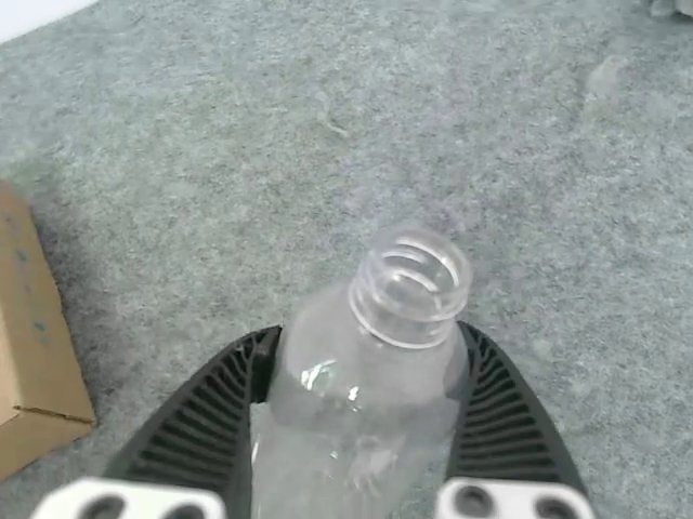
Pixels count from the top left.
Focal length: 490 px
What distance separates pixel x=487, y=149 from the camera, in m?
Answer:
0.295
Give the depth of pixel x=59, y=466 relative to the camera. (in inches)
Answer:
9.5
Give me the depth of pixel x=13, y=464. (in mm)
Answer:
229
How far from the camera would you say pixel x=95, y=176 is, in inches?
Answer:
12.6
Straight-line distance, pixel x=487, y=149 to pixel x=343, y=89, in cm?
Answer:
10.6
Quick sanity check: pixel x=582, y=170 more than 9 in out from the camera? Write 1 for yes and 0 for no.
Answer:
1
